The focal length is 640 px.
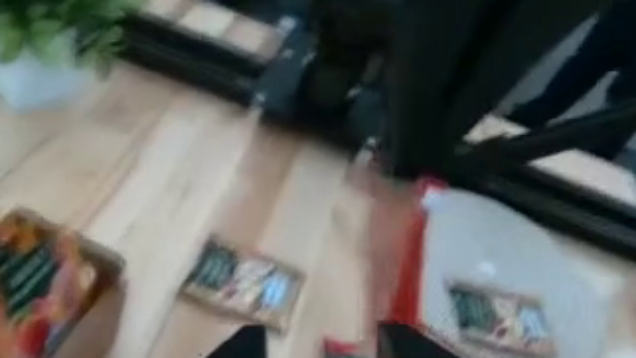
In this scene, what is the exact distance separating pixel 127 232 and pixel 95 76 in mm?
203

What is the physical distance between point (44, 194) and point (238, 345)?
0.385 metres

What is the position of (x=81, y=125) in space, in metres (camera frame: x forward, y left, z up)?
(0.509, 0.191, 0.043)

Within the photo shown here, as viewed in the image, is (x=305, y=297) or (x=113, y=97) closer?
(x=305, y=297)

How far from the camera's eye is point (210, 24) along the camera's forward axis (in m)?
0.716

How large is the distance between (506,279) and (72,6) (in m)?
0.386

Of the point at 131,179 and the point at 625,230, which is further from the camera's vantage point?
the point at 625,230

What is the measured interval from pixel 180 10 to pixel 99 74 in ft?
0.568

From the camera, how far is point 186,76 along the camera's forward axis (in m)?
0.608

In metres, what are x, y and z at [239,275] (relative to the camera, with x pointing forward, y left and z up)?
(0.429, 0.053, -0.066)

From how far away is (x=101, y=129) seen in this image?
514 mm

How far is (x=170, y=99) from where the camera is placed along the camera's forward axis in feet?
1.909

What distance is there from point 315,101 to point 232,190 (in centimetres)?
14.2

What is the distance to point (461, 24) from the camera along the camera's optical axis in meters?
0.152

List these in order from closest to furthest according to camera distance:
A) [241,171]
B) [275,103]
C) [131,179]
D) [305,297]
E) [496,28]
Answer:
[496,28] < [305,297] < [131,179] < [241,171] < [275,103]

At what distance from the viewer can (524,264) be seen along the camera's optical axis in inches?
21.32

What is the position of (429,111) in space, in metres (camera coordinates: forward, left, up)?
(0.160, -0.027, 0.016)

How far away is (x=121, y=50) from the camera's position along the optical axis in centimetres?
60.6

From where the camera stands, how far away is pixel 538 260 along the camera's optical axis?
1.815 ft

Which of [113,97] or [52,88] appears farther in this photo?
[113,97]

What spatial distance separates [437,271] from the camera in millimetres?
497

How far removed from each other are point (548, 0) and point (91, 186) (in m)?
0.377

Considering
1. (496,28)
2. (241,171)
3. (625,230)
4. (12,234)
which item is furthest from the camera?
(625,230)
